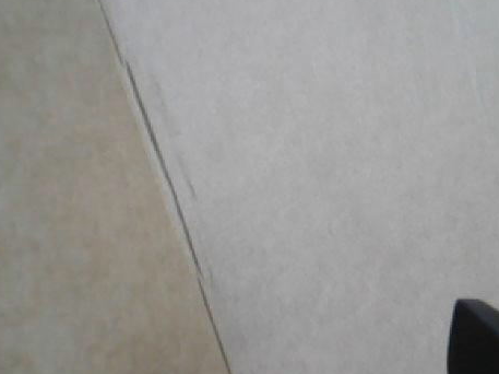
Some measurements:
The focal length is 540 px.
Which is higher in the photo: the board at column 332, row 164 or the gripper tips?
In the photo, the board at column 332, row 164 appears higher than the gripper tips.
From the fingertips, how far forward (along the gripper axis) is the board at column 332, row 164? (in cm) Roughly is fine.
The gripper's remaining advance to be level with the board at column 332, row 164 is 9 cm.
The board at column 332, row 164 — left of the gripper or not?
no
